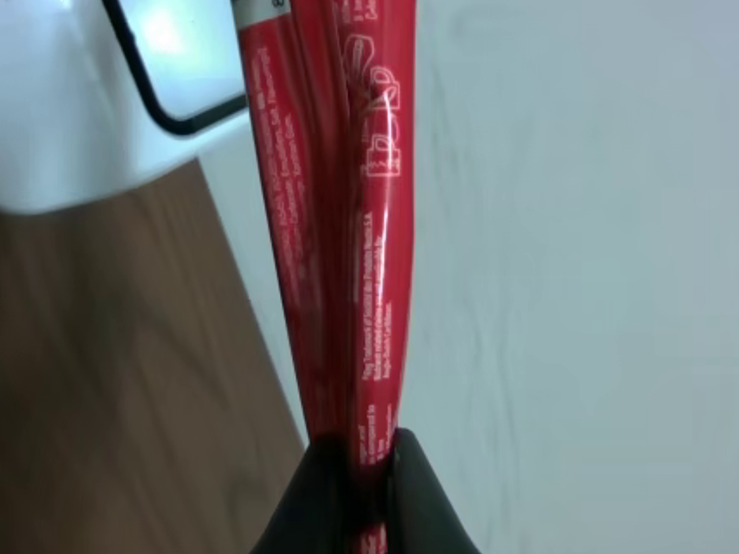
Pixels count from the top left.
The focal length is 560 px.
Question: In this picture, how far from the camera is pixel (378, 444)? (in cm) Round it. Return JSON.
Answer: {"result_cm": 8}

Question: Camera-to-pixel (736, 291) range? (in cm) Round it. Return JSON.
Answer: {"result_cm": 32}

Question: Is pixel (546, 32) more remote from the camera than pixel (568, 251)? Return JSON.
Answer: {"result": false}

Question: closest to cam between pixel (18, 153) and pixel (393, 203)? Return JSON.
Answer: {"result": "pixel (393, 203)"}

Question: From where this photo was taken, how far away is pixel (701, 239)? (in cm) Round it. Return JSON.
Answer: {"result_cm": 31}

